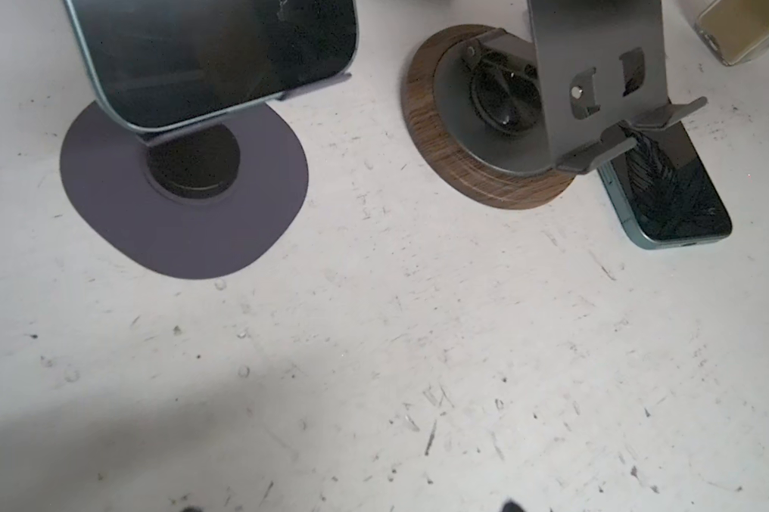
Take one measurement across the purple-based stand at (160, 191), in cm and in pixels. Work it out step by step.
Real span ~ 8.4 cm
Opposite edges: (65, 191), (305, 192)
Span in pixels = sqrt((305 - 65)**2 + (192 - 191)**2) = 240 px
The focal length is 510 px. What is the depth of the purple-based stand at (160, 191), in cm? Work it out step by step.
Distance = focal length * real span / span in pixels = 510 * 8.4 / 240 = 17.9 cm
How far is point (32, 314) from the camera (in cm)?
15.2
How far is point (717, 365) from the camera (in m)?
0.236
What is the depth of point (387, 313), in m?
0.191
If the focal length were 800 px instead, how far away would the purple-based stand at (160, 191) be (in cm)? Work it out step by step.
Distance = focal length * real span / span in pixels = 800 * 8.4 / 240 = 28.0 cm
